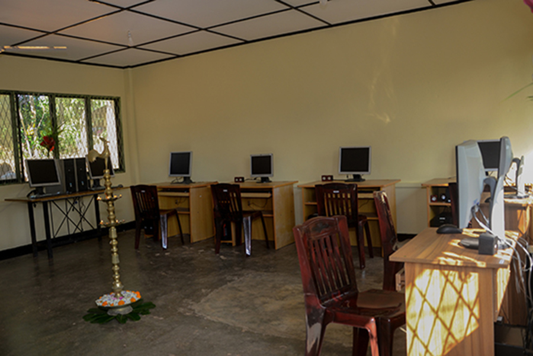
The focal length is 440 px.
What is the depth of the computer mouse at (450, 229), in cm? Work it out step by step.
Edge pixels: (436, 230), (462, 229)
Real size ≈ 15.0 cm
Size in the image = √((462 − 436)² + (230 − 229)²) = 26 px
Distance = focal length × real size / size in the image = 440 × 15.0 / 26 = 253.8 cm
